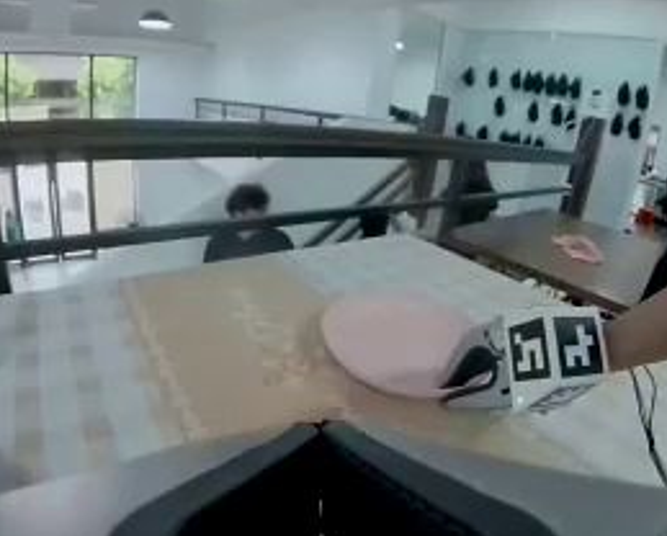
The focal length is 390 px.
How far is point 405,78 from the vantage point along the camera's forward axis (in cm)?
438.9

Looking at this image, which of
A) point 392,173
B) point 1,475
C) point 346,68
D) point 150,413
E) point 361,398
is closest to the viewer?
point 1,475

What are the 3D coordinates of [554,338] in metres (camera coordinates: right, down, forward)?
(0.181, 0.061, 0.298)

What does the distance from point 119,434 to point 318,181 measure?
96.16 inches

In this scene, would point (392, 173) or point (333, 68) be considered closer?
point (392, 173)

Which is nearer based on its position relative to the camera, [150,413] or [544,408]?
[544,408]

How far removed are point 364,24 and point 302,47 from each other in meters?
0.982

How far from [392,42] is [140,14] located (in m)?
4.041

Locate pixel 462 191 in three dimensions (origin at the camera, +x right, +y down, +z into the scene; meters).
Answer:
(0.481, -0.278, 1.397)

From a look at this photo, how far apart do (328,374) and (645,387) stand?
1.616 ft

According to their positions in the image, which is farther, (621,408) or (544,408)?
(621,408)

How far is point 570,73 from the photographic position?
3.513 m

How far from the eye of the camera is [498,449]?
0.405m

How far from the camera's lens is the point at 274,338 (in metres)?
0.556

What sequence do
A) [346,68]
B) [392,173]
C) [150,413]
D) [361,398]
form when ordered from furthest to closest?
[346,68] → [392,173] → [361,398] → [150,413]

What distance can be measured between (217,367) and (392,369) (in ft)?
0.736

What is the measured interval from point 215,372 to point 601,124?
2.738m

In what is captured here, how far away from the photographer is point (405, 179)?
3.354 metres

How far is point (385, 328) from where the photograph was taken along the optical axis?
592 millimetres

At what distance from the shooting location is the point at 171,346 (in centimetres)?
50.4

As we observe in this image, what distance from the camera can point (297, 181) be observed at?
2579 millimetres

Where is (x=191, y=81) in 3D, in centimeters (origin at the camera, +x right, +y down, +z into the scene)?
(-229.5, -300.2, 564.4)

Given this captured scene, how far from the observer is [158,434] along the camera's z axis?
1.213ft
